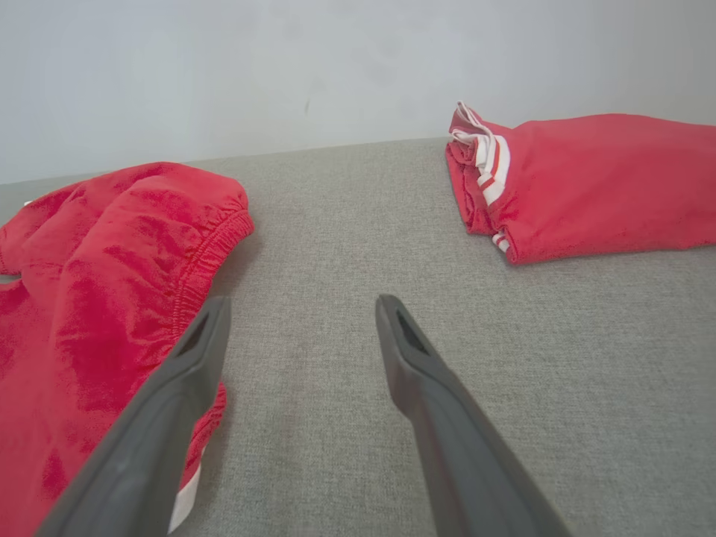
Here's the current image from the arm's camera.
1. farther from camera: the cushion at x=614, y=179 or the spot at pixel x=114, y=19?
The spot at pixel x=114, y=19, it's more distant.
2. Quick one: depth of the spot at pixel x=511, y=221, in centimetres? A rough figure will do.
Around 22cm.
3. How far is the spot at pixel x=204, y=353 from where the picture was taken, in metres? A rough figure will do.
It's about 0.08m away.
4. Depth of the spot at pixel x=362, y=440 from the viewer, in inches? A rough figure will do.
6in.
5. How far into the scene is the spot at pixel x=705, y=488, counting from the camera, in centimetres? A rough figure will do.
Somewhere near 14cm.
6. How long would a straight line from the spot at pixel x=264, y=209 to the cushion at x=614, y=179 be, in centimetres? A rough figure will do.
Approximately 23cm.
